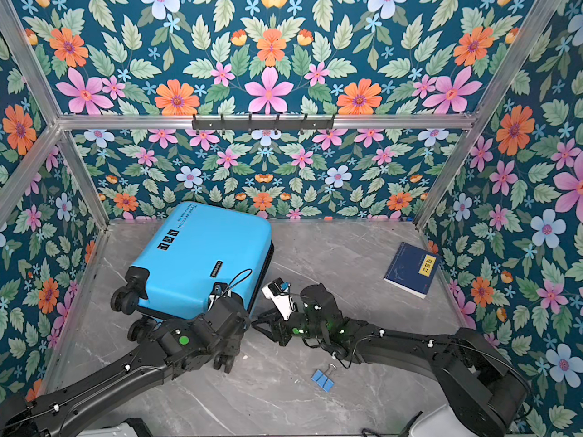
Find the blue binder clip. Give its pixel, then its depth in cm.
(323, 380), 84.7 cm
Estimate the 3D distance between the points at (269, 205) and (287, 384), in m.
0.618
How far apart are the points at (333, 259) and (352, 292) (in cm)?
13.9
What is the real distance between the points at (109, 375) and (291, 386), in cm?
53.2
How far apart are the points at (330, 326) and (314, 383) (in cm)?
25.4
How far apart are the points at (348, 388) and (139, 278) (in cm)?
60.0
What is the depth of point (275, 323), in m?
0.746
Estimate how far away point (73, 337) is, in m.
0.961
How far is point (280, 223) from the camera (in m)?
1.223
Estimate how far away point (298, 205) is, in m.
1.209
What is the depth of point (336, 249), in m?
1.143
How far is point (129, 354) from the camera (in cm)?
49.8
